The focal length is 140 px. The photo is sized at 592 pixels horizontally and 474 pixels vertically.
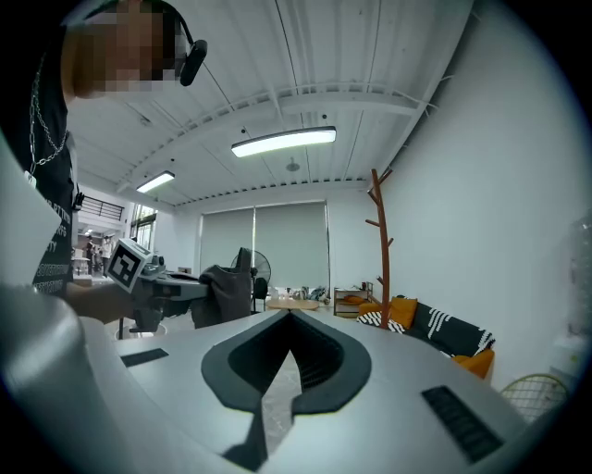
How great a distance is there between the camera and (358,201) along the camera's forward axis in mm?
2825

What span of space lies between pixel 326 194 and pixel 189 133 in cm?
269.0

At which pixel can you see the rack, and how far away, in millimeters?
(384, 242), 596 millimeters

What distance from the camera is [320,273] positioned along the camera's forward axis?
2.858 meters

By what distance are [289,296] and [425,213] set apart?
2717 mm

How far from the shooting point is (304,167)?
2.394 m

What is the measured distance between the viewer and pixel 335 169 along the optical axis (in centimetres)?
246.0

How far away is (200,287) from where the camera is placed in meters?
0.226

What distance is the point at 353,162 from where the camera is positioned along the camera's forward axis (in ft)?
7.238

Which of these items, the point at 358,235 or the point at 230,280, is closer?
the point at 230,280

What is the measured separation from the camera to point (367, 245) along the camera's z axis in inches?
103.66

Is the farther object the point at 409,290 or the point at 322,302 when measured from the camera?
the point at 322,302

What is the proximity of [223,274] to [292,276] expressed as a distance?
2791 mm

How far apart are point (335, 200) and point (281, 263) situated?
181.0 centimetres

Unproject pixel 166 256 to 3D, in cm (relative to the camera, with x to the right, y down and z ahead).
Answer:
(-398.5, 56.8, 339.9)

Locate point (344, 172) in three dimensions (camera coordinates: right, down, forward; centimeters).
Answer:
(96.7, -131.1, 254.8)

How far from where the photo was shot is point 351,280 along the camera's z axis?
8.449 ft

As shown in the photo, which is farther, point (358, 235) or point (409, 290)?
point (358, 235)
